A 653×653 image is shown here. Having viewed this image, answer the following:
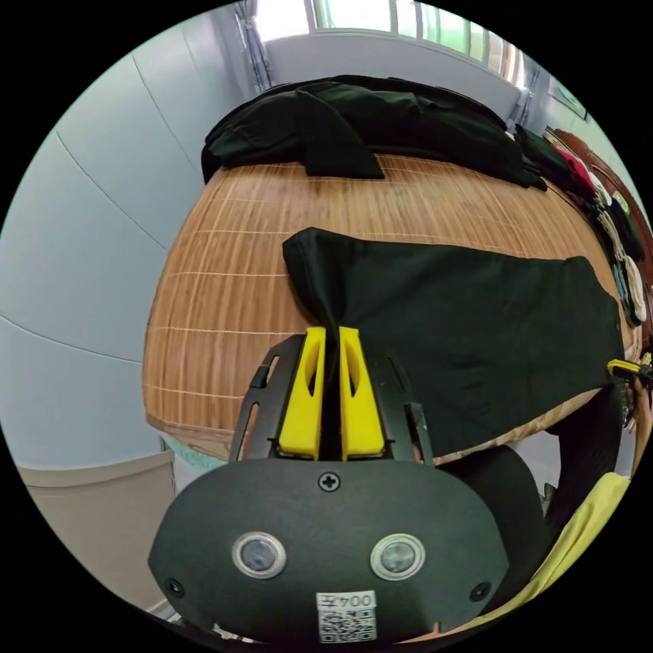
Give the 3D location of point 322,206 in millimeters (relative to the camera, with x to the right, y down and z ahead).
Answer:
(-9, -176, 235)

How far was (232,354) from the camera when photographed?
0.175 metres

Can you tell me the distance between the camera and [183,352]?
0.540 feet

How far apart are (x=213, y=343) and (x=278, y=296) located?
0.270ft

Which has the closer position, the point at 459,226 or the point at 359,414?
the point at 359,414

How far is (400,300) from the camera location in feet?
0.621

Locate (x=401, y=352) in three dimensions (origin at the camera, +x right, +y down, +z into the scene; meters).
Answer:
(0.070, 0.018, 0.176)

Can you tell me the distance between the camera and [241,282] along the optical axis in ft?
0.636

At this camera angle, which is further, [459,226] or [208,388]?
[459,226]

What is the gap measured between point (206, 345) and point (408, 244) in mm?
254

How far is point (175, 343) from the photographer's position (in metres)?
0.165

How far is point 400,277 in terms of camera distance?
193mm

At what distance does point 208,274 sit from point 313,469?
221 mm

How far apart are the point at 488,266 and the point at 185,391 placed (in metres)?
0.392

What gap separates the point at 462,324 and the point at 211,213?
35.3 cm

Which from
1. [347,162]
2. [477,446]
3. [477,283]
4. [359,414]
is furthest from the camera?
[347,162]

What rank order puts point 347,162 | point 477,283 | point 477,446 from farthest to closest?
point 347,162 > point 477,283 > point 477,446

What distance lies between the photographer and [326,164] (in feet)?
0.795

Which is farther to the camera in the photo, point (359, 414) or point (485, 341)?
point (485, 341)

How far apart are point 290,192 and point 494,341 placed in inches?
13.30

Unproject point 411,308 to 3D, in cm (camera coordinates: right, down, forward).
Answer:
(8.5, -2.5, 18.5)

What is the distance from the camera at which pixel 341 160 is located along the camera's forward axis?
0.238 meters

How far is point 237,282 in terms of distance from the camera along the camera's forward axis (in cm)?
19.3
